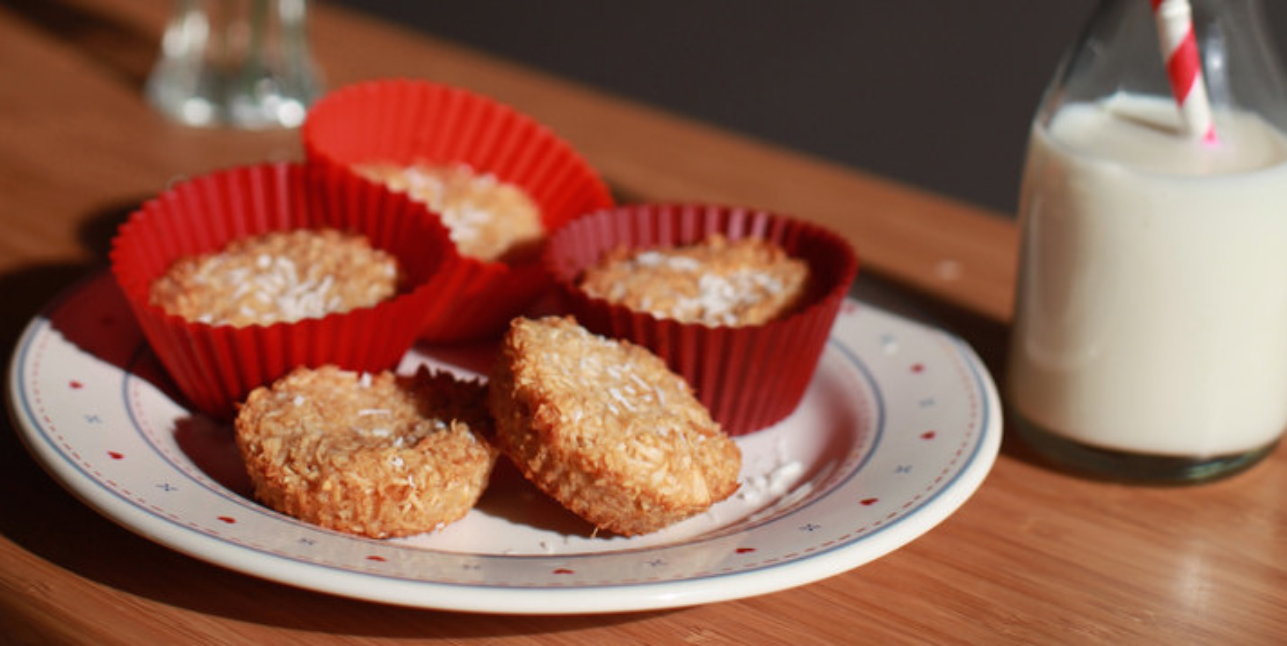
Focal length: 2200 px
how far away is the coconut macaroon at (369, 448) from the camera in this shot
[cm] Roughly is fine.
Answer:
42 centimetres or so.
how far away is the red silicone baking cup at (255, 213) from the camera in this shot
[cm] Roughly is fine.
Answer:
49 centimetres or so.
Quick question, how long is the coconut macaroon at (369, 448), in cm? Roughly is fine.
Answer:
My estimate is 5 centimetres.
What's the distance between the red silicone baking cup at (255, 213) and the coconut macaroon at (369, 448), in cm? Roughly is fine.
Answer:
It's about 9 centimetres.
